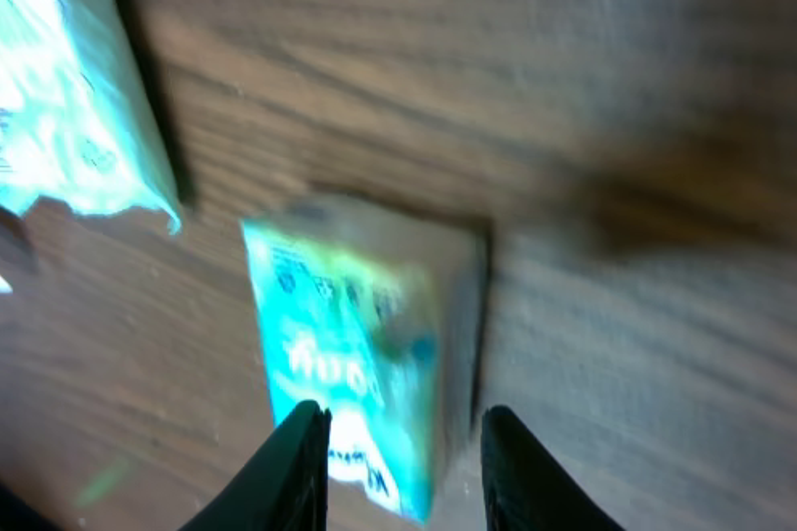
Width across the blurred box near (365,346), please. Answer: I'd put it at 5.4 centimetres.
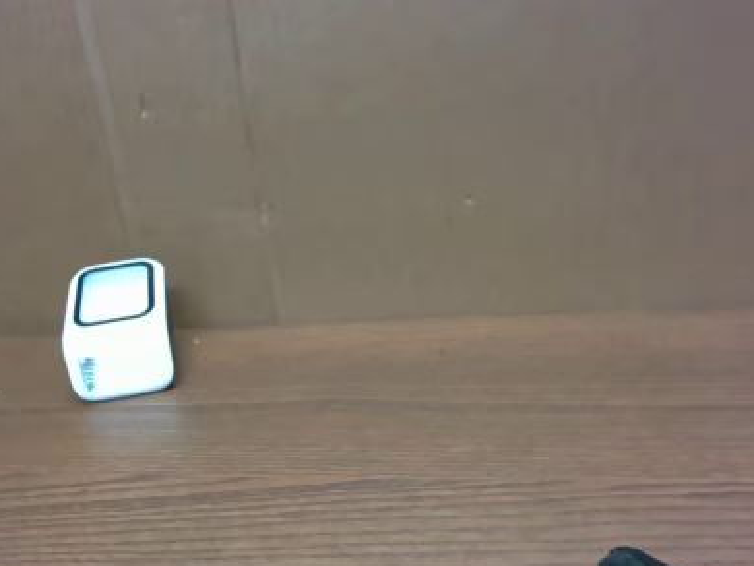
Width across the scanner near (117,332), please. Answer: I'd put it at 9.1 centimetres.
